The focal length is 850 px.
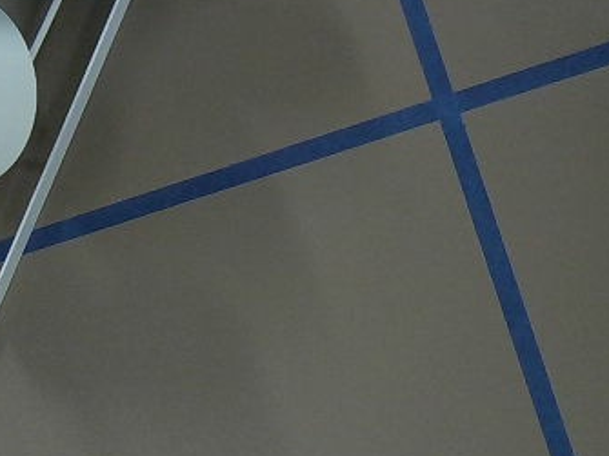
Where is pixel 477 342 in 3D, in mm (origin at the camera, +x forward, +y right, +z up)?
(385, 77, -51)

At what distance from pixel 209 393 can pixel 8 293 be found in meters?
0.107

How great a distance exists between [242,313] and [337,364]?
0.161 feet

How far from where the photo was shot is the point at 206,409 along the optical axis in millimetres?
393

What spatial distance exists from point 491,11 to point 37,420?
284 millimetres

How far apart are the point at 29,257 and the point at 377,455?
0.610ft

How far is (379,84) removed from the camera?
1.268 feet

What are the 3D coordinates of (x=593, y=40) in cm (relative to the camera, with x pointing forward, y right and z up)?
(38.0, 12.9, 8.4)

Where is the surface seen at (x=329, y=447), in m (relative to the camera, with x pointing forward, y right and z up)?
(0.390, 0.011, -0.100)

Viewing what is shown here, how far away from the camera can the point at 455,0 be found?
384 mm

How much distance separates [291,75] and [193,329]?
12.7cm

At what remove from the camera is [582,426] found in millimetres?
383

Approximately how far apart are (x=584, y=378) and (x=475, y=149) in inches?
4.42

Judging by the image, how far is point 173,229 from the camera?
39.3cm

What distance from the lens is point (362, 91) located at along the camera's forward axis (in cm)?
38.7

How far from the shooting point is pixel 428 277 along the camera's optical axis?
1.267 feet

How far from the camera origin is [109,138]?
39.4 cm

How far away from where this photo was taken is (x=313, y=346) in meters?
0.390
